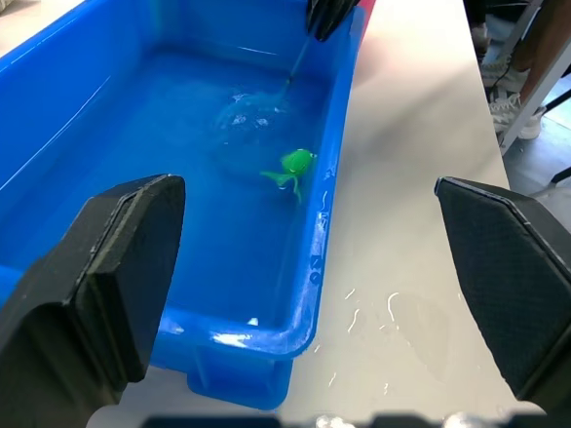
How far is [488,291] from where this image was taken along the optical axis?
0.248 feet

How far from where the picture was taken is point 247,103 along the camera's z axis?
29.9cm

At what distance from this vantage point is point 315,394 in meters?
0.182

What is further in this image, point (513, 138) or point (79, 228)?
point (513, 138)

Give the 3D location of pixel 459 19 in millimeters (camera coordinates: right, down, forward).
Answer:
(241, -270, 515)

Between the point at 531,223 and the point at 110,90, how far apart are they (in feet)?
0.994

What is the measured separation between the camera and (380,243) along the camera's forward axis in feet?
0.815

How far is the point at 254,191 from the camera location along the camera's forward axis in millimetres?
244

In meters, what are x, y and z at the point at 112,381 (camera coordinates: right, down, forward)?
(-0.029, 0.029, 0.065)

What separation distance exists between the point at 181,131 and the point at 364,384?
0.203 m

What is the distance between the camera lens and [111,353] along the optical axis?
6.3 centimetres

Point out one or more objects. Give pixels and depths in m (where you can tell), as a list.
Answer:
- net (248, 131)
- green fish (292, 162): 0.250 m

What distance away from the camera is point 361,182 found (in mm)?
280

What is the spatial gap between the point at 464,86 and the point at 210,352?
0.395 metres

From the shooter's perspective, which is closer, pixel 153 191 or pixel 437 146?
pixel 153 191

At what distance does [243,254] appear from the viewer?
0.218 meters

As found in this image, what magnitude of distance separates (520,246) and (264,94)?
26.9cm
